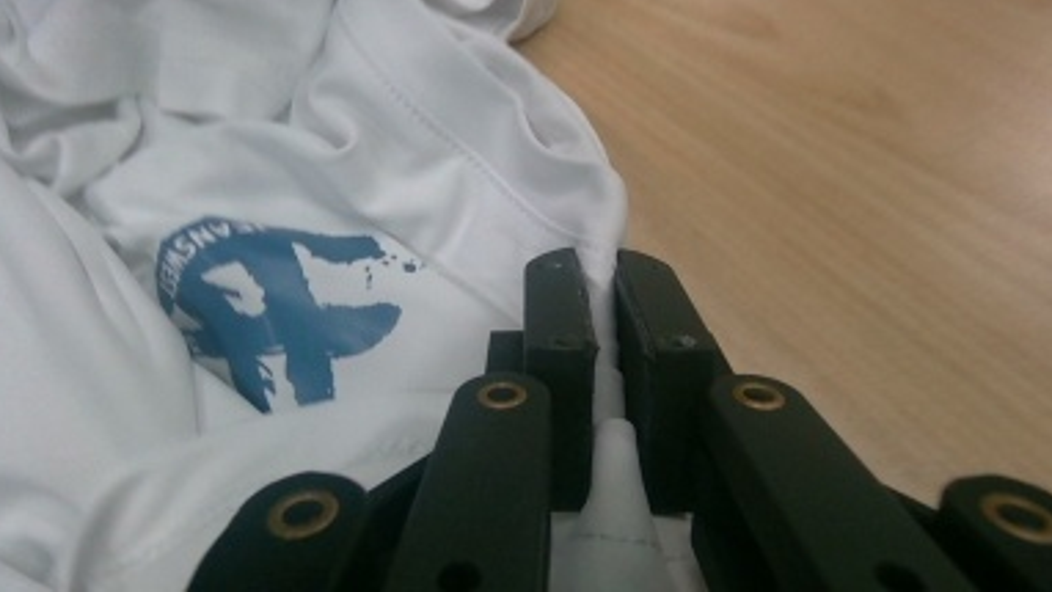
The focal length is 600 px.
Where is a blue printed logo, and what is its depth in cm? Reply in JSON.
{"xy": [263, 287], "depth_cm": 9.8}
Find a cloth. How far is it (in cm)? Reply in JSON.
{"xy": [279, 166], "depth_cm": 11.4}
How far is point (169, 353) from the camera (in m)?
0.10
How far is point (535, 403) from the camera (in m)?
0.07
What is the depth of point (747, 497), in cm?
5.8
